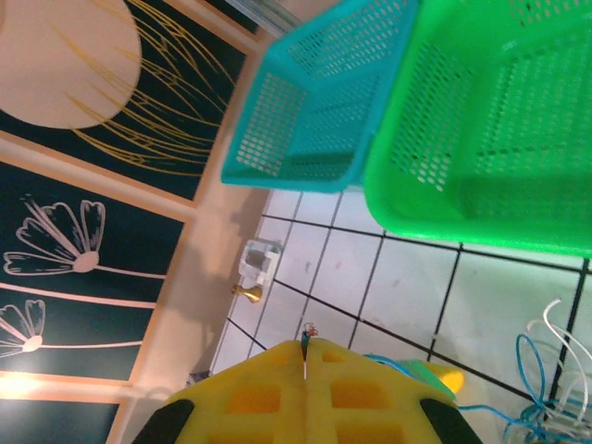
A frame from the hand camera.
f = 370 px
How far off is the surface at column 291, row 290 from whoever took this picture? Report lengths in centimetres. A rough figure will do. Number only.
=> 54
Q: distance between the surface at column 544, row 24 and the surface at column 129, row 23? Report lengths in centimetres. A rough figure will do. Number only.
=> 59
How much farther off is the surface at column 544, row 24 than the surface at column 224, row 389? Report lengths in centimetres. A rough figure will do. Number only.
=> 27
